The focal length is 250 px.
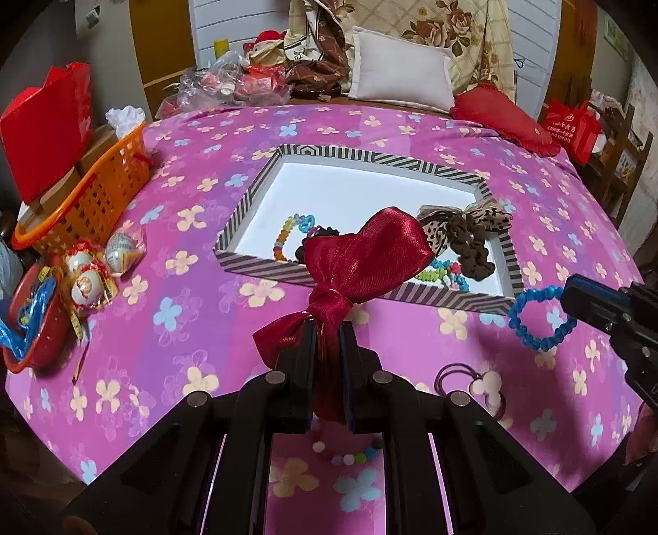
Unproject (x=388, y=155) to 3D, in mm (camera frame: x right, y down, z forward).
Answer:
(94, -170, 345)

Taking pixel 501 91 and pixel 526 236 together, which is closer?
pixel 526 236

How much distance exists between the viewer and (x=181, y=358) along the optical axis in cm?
20.5

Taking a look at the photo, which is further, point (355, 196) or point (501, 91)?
point (501, 91)

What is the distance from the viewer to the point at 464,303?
0.731 ft

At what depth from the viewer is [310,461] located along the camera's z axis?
0.517 ft

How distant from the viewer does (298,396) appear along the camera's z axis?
0.243 feet

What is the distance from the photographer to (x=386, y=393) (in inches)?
2.80

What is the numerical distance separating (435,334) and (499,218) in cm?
16.8

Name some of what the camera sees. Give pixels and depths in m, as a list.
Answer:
- red ribbon bow (370,255): 0.122 m

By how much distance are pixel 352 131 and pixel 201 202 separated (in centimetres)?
34.1

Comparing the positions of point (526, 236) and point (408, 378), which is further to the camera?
point (526, 236)

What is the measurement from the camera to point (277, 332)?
13.2 centimetres

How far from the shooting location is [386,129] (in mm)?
487

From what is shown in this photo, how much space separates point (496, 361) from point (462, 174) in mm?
278

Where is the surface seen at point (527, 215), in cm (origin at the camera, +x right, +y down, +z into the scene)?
(36.2, -9.7, 34.0)

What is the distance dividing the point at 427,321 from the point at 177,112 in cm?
94.0

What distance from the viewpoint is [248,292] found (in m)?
0.251
